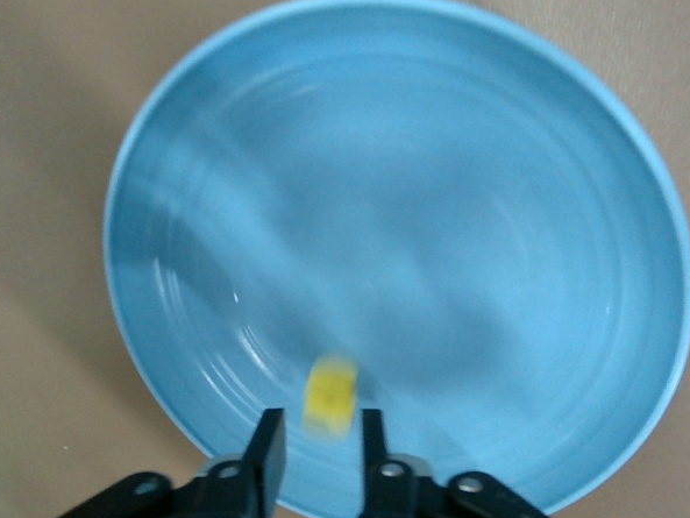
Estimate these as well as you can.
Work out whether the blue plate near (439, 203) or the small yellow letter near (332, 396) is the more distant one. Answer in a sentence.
Of the blue plate near (439, 203) and the small yellow letter near (332, 396), the one sitting further away is the small yellow letter.

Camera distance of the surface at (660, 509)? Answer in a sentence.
The distance between the lens and the surface at (660, 509) is 7.1 in.

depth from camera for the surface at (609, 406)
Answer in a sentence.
The surface at (609, 406) is at a depth of 5.9 in.

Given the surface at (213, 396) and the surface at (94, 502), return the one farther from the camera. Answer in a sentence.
Comparing the surface at (94, 502) and the surface at (213, 396), the more distant object is the surface at (213, 396).

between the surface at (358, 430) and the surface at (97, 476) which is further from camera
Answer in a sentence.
As for the surface at (358, 430) and the surface at (97, 476), the farther away is the surface at (97, 476).

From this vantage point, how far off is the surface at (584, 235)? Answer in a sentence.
The camera sees the surface at (584, 235) at a depth of 5.6 in.

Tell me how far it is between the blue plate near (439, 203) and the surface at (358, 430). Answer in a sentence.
The blue plate near (439, 203) and the surface at (358, 430) are 4.0 in apart.

